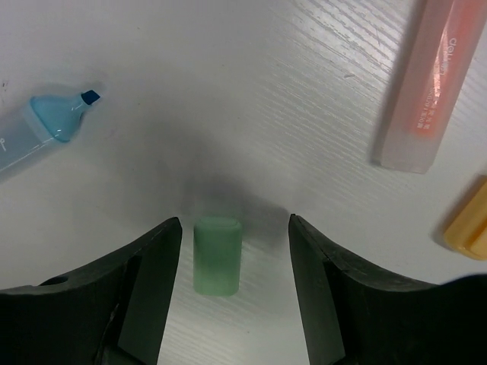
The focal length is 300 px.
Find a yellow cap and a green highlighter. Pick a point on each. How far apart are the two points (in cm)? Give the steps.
Yellow cap: at (466, 235), depth: about 14.3 cm
Green highlighter: at (217, 254), depth: about 14.4 cm
Offset across the image: about 12.0 cm
Depth offset = 14.4 - 14.3 = 0.1 cm
Straight-line distance = sqrt(offset across the image^2 + depth offset^2) = sqrt(12.0^2 + 0.1^2) = 12.0 cm
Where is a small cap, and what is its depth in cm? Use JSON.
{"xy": [90, 96], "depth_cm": 12.8}
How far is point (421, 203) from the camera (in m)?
0.149
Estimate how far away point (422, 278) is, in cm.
16.3
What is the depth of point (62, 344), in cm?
5.7
